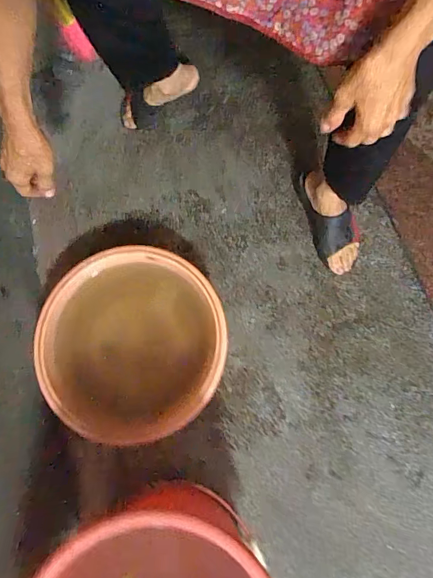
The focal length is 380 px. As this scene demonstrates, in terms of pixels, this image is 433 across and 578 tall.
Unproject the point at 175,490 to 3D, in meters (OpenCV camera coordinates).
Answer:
(-0.073, 0.343, 0.686)

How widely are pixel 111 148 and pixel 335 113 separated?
65.7 centimetres

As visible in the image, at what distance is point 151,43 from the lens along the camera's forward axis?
2.909ft

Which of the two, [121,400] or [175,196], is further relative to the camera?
[175,196]

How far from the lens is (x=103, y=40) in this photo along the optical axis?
841mm

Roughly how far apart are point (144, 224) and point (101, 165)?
20.5 cm

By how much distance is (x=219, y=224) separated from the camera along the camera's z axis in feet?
2.946

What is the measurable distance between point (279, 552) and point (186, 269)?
1.761ft

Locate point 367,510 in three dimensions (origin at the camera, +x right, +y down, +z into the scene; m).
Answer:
(0.270, 0.394, 0.738)

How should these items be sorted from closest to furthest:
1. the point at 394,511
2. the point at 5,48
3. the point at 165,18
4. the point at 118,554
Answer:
the point at 5,48 → the point at 118,554 → the point at 394,511 → the point at 165,18

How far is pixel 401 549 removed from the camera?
719 mm

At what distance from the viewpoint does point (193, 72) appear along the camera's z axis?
828 mm

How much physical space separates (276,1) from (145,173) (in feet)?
1.756

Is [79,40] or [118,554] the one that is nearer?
[118,554]

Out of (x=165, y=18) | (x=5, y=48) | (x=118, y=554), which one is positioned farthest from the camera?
(x=165, y=18)

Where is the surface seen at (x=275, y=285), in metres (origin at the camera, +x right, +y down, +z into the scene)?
(0.128, -0.010, 0.853)

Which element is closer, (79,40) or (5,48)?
(5,48)

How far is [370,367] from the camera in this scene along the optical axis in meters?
0.810

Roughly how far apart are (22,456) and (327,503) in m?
0.543

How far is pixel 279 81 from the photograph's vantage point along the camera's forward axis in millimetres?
978

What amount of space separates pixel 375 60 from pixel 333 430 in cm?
64.6

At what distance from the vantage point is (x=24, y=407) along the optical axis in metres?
0.661

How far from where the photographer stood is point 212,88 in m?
0.970
